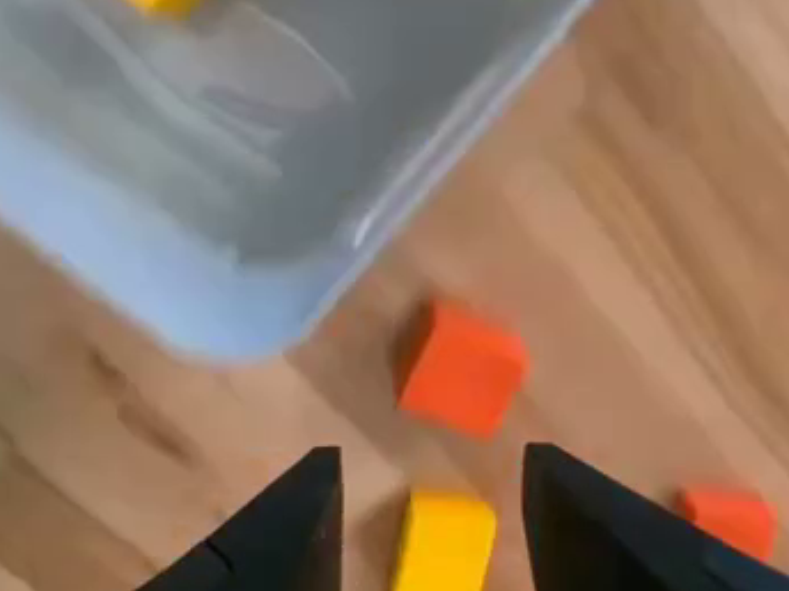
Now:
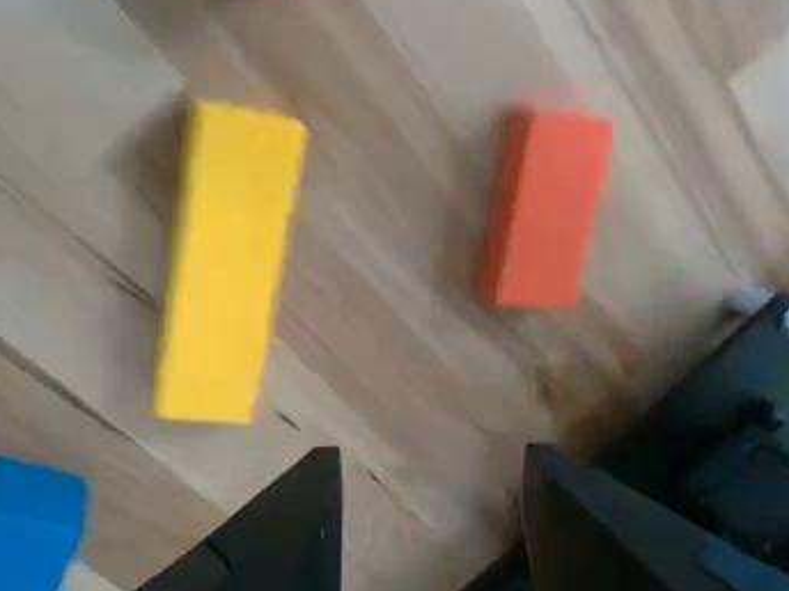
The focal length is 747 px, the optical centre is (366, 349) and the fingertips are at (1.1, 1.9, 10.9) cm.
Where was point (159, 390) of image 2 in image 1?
out of view
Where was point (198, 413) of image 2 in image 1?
out of view
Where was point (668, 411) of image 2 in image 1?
out of view
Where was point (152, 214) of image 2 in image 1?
[376, 568]
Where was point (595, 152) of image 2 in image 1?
[756, 522]
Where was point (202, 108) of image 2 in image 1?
[417, 494]
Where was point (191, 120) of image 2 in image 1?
[410, 502]
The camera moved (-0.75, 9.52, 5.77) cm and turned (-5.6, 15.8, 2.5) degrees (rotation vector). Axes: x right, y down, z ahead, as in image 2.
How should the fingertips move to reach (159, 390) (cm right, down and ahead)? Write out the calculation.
Match in image 1: out of view, so can't triangulate
Estimated depth: about 21.3 cm
Right of the camera = (x - centre x) * depth / focal length = (159 - 366) * 21.3 / 747 = -5.9 cm
Down from the camera = (y - centre y) * depth / focal length = (390 - 349) * 21.3 / 747 = 1.2 cm
From the fingertips = (right, down, depth) - fingertips = (-5.9, 1.2, 21.3) - (1.1, 1.9, 10.9) = (-7.0, -0.7, 10.4) cm
Would the fingertips close on that exact spot? no
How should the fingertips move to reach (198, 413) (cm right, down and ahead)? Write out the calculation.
Match in image 1: out of view, so can't triangulate
Estimated depth: about 21.8 cm
Right of the camera = (x - centre x) * depth / focal length = (198 - 366) * 21.8 / 747 = -4.9 cm
Down from the camera = (y - centre y) * depth / focal length = (413 - 349) * 21.8 / 747 = 1.9 cm
From the fingertips = (right, down, depth) - fingertips = (-4.9, 1.9, 21.8) - (1.1, 1.9, 10.9) = (-6.0, 0.0, 10.9) cm
Would the fingertips close on that exact spot? no
